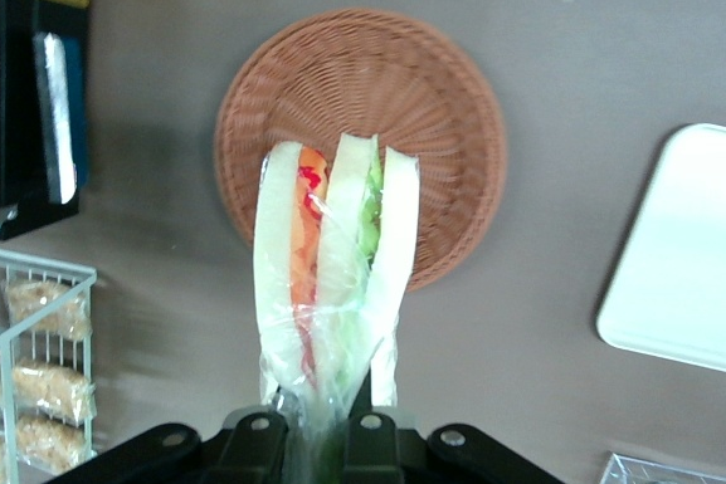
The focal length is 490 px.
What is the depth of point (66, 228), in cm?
60.4
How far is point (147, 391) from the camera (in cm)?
67.0
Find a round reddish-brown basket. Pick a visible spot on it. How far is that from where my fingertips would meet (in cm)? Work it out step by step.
Where the fingertips would meet: pixel (330, 381), depth ≈ 16.3 cm
Round reddish-brown basket: pixel (361, 73), depth ≈ 49.9 cm
Ahead = object depth − fingertip depth = 49.9 − 16.3 = 33.6 cm
Right of the fingertips ≈ 0.7 cm
Down from the fingertips ≈ -20.8 cm
Distance = √(ahead² + right² + down²) = √(33.6² + 0.7² + (-20.8)²) = 39.5 cm
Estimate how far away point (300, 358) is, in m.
0.132
